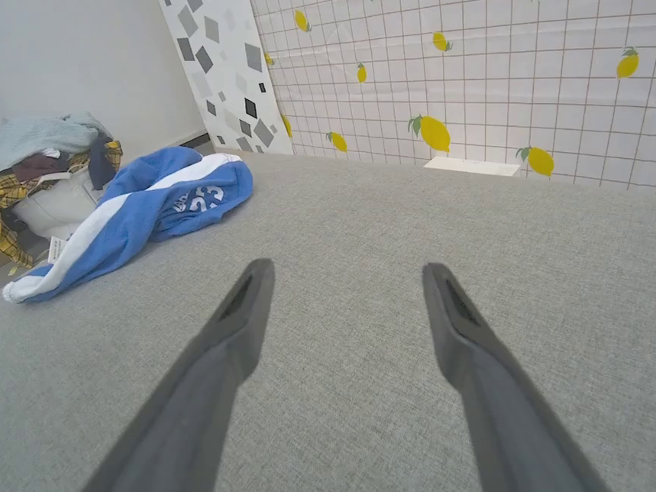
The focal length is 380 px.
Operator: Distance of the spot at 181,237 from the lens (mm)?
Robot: 412 mm.
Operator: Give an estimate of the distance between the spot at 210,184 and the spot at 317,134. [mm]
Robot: 856 mm.
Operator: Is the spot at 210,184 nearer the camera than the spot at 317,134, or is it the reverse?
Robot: The spot at 210,184.
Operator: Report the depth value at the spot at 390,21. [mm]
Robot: 855 mm.
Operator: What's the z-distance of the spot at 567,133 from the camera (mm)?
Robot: 744 mm.
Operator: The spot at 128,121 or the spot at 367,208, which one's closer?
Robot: The spot at 367,208.
